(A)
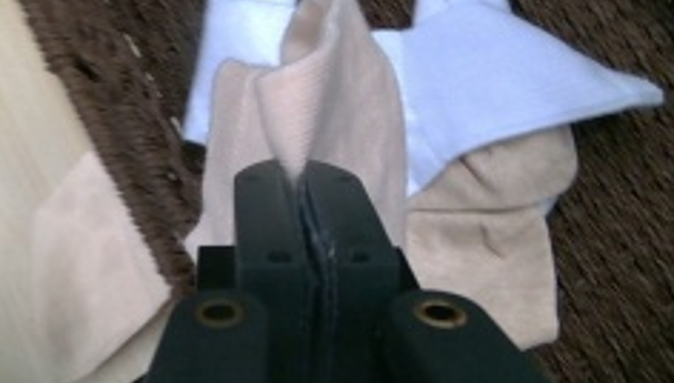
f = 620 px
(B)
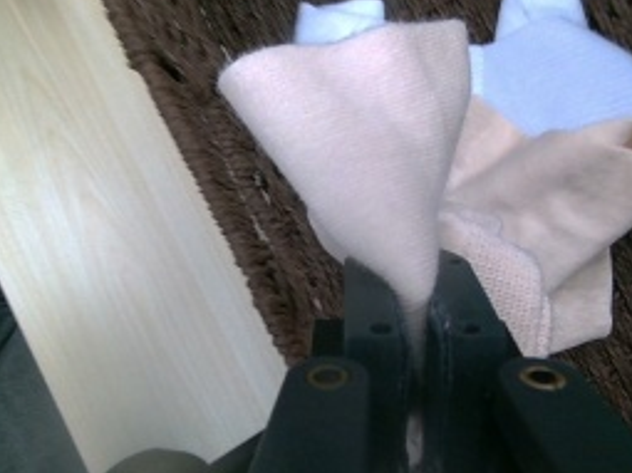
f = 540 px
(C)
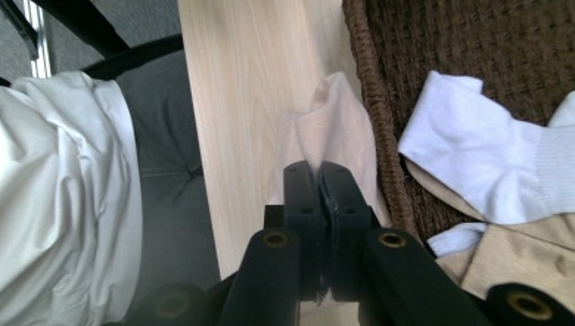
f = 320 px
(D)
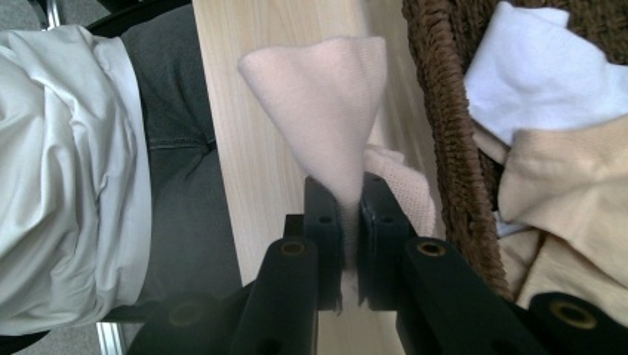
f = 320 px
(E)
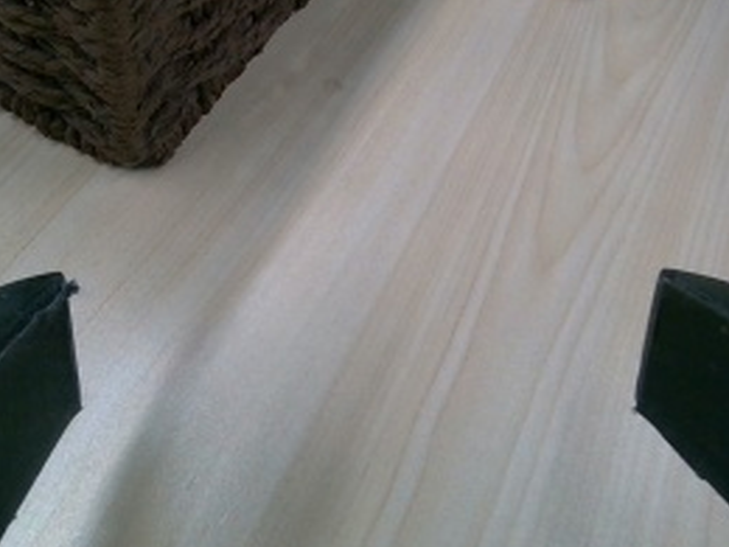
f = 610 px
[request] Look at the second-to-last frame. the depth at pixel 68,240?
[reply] 31.0 cm
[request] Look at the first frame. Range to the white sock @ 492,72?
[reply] 28.4 cm
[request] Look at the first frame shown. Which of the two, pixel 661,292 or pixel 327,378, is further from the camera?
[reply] pixel 661,292
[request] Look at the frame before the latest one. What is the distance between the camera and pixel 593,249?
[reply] 17.9 cm
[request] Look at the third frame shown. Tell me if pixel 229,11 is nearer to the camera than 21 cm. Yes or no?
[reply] no
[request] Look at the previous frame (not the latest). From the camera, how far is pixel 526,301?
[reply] 19.5 cm
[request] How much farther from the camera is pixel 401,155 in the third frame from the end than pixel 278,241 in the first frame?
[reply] 19.4 cm
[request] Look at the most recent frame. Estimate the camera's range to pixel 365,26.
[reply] 20.2 cm
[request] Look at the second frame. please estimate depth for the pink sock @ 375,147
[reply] 9.2 cm
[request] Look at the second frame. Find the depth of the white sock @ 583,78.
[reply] 23.9 cm
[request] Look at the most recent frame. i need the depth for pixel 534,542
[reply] 14.3 cm
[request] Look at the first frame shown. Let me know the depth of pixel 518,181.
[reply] 27.8 cm
